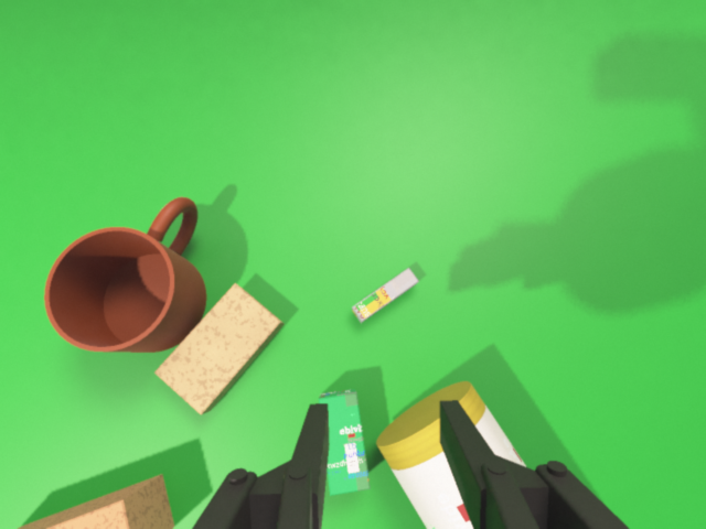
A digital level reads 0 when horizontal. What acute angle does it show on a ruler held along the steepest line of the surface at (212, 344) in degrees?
0
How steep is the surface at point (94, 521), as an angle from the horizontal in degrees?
0
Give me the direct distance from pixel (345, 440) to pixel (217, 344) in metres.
0.103
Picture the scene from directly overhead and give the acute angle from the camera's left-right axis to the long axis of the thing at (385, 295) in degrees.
35
